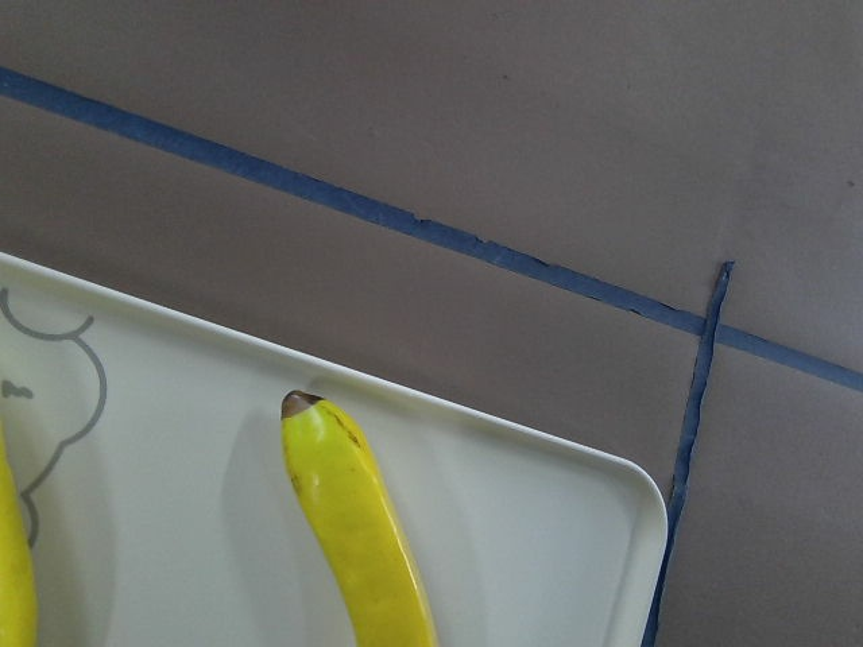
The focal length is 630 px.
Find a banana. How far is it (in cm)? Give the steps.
Location: (331, 464)
Edge pixels: (317, 537), (392, 507)
Size in the image = sqrt((392 - 317)^2 + (537 - 507)^2) = 81 px
Real size ≈ 2.9 cm
Depth = focal length * real size / size in the image = 630 * 2.9 / 81 = 22.6 cm
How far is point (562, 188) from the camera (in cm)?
30.0
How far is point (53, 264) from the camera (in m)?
0.23
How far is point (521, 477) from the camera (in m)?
0.28
